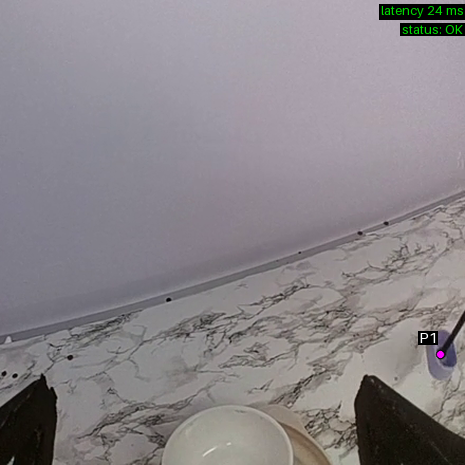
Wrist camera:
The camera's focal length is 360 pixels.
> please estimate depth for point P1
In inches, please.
11.5
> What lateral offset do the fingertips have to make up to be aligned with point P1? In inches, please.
right by 9.6
